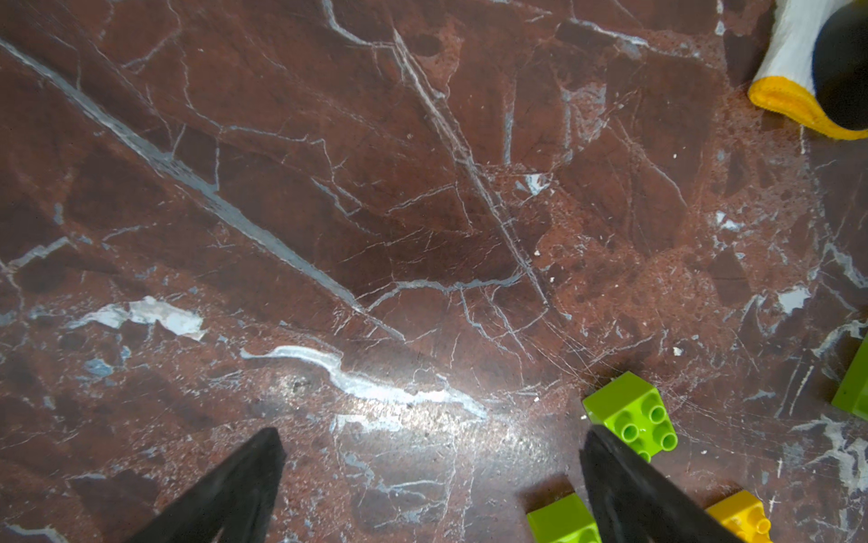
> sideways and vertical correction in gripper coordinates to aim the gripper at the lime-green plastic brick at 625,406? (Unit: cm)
right: 9.6, then down: 3.7
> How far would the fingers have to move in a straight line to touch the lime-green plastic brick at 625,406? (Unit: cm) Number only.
11.3
